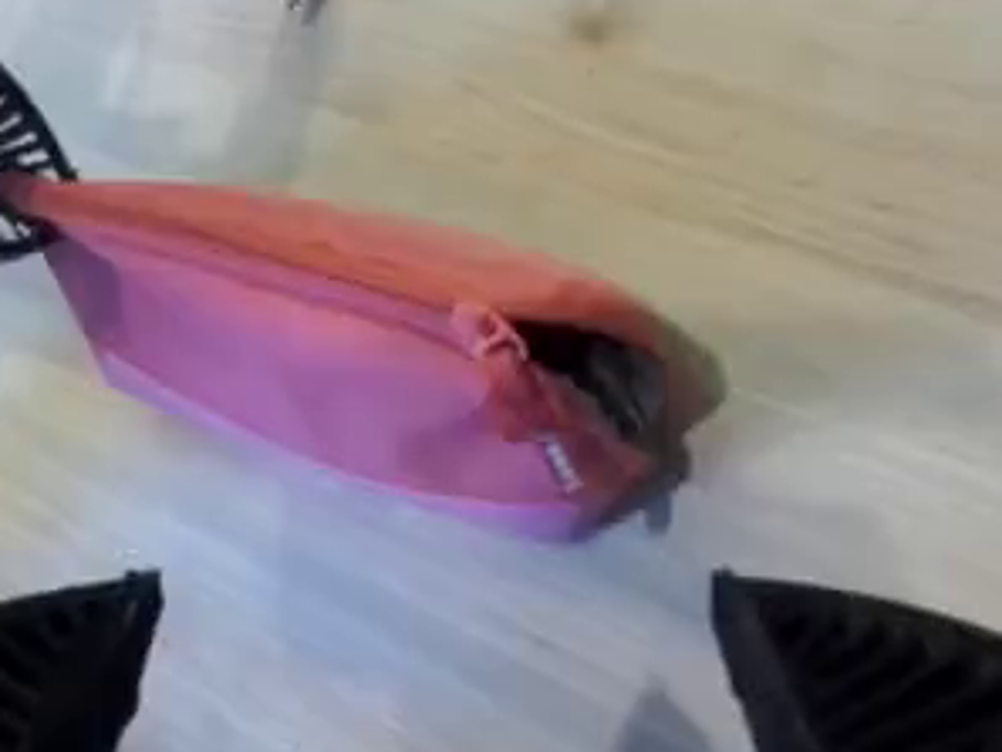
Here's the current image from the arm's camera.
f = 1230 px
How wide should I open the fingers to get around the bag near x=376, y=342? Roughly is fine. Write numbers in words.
Three inches
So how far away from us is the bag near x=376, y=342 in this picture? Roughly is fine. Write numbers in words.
Thirteen inches
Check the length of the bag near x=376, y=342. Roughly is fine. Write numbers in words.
Eight inches
